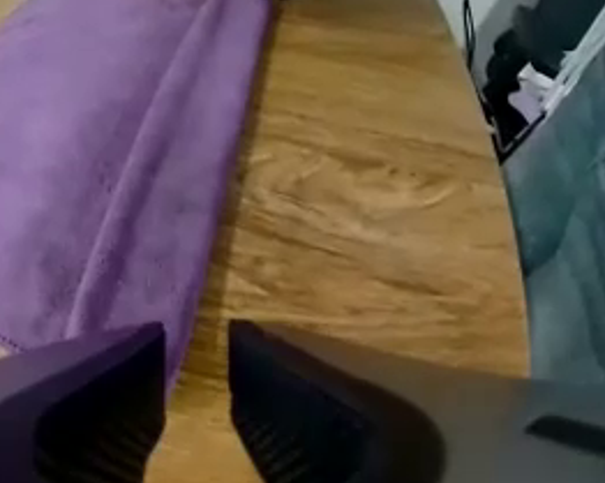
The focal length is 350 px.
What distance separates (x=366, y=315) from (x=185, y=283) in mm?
75

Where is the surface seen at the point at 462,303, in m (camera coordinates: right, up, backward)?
(0.073, -0.030, -0.165)

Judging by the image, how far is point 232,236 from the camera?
15.2 centimetres

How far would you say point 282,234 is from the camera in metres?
0.158

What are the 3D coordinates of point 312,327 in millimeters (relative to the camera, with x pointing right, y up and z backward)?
(5, -34, -146)

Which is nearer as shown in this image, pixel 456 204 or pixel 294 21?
pixel 456 204

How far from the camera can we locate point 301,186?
0.557ft

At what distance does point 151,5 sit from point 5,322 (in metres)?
0.236

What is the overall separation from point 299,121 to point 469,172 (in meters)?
0.101

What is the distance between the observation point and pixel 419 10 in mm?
265

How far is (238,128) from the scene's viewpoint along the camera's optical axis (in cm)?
17.2

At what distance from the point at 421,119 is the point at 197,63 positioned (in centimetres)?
14.1

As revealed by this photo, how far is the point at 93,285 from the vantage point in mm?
126

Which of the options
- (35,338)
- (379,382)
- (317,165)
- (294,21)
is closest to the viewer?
(379,382)

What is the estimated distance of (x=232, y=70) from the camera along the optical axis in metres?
0.186

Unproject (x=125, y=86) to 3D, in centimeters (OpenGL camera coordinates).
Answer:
(-10.0, 8.8, -16.8)

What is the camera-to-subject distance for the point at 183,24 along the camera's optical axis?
0.653 feet

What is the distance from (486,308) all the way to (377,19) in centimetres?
21.7

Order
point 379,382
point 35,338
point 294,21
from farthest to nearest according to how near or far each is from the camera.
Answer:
point 294,21
point 35,338
point 379,382

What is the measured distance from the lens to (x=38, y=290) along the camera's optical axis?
0.395 ft

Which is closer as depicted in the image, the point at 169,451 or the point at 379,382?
the point at 379,382

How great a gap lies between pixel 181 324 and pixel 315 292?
5.6cm

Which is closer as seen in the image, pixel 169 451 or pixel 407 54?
pixel 169 451
